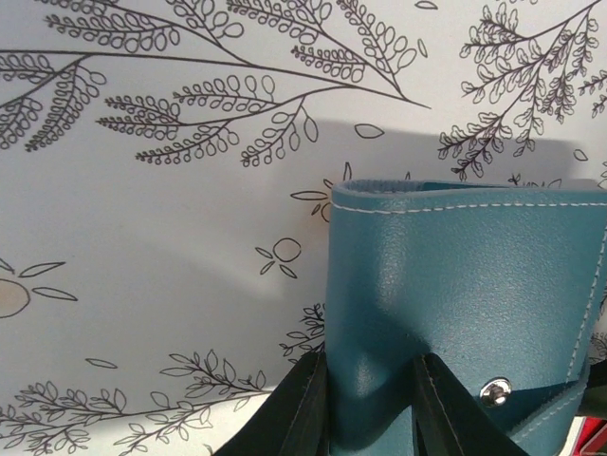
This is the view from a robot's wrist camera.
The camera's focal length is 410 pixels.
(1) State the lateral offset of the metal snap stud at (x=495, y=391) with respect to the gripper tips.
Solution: Right by 1.2 in.
